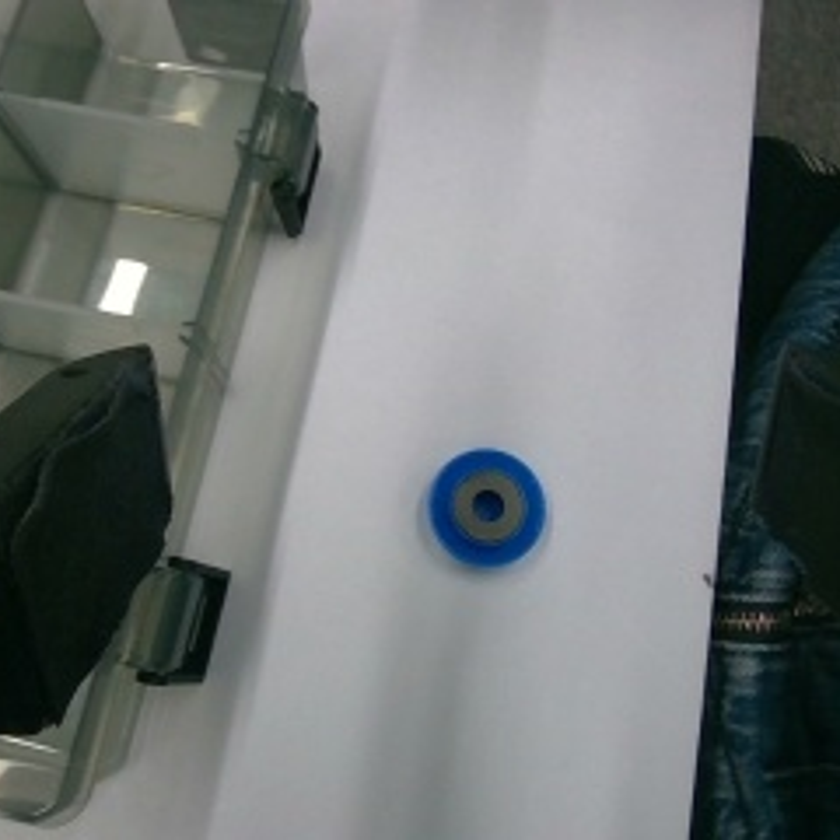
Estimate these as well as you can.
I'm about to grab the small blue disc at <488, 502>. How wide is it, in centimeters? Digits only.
2.9
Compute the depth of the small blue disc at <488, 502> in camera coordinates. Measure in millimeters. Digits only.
192
